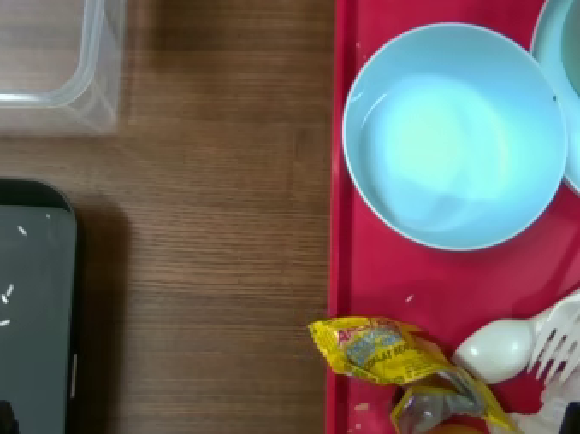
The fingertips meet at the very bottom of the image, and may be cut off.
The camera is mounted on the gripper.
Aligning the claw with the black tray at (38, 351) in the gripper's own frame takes 5.6 inches left and 4.8 inches down.
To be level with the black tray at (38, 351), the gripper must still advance 6.9 inches.
